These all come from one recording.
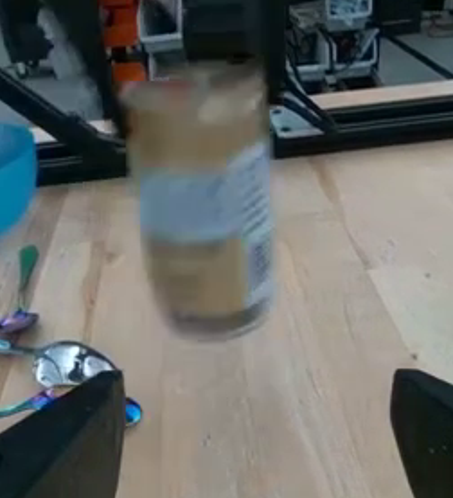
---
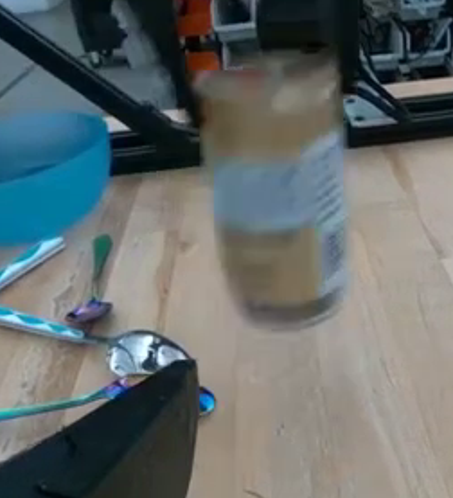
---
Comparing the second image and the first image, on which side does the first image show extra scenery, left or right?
right
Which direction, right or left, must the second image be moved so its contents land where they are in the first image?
left
